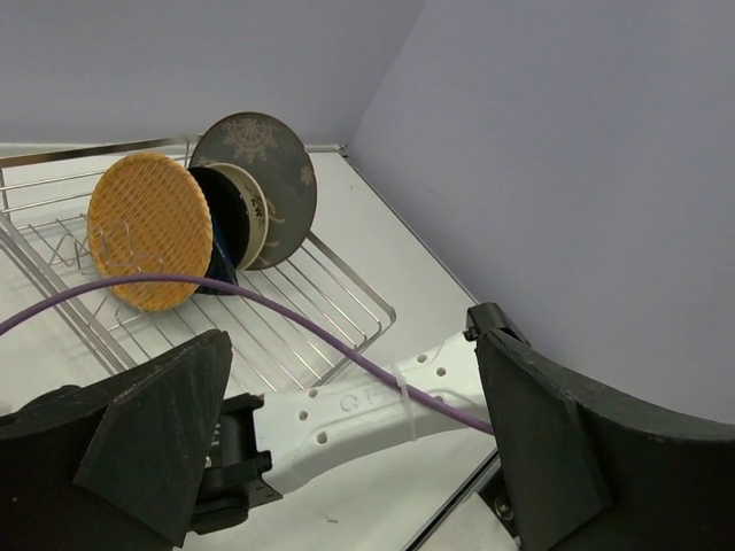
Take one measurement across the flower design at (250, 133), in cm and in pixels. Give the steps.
Real size ≈ 5.6 cm
Endpoints: (250, 118), (250, 162)
Size in the image = 162 - 118 = 44 px
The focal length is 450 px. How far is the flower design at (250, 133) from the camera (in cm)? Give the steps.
Depth = focal length * real size / size in the image = 450 * 5.6 / 44 = 57.3 cm
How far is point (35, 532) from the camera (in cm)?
6.5
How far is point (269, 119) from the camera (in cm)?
58.2
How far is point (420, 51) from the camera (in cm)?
96.0
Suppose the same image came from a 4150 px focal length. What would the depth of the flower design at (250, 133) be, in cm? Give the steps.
Depth = focal length * real size / size in the image = 4150 * 5.6 / 44 = 528.2 cm
